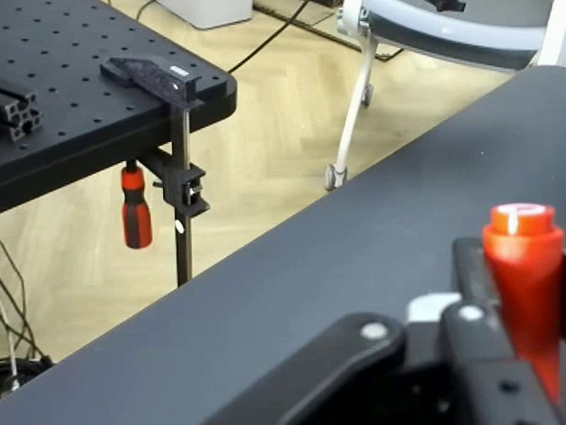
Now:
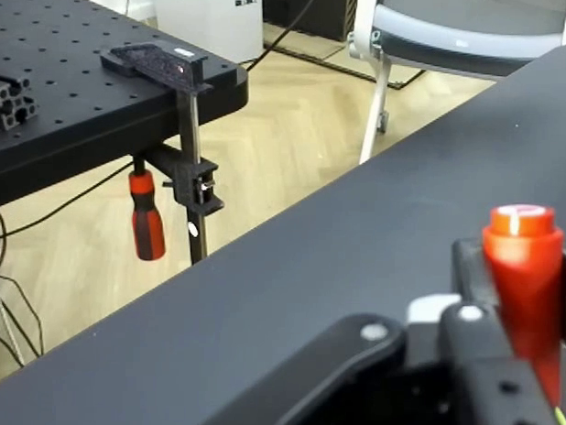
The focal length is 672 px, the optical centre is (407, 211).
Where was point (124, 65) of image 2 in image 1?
[122, 76]
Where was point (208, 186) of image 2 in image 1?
[196, 190]
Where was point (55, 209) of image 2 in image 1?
hidden
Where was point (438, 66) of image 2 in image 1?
[423, 50]
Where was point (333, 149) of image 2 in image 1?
[317, 120]
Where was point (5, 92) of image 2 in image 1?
[15, 107]
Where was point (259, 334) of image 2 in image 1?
[238, 355]
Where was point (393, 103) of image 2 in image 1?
[378, 77]
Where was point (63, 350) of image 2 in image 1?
[76, 357]
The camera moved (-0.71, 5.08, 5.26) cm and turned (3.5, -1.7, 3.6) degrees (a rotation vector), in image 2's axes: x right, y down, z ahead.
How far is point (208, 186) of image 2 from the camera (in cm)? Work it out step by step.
In image 1: (196, 190)
Lens distortion: small
Without the rotation = (196, 190) rotated by (-3.5, 1.7, -3.6) degrees = (218, 244)
Parallax in y = 244 − 186 = 58 px
Pixels from centre = 244 − 211 = 33 px
Depth = (focal length × move down − pixels from centre × move ahead) / parallax = (672 × 5.08 − 33 × 5.26) / 58 = (3413.76 − 173.58) / 58 = 3240.18 / 58 = 55.9 cm
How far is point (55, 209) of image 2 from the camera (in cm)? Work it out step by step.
In image 1: hidden, so can't triangulate
Depth ≈ 154.2 cm
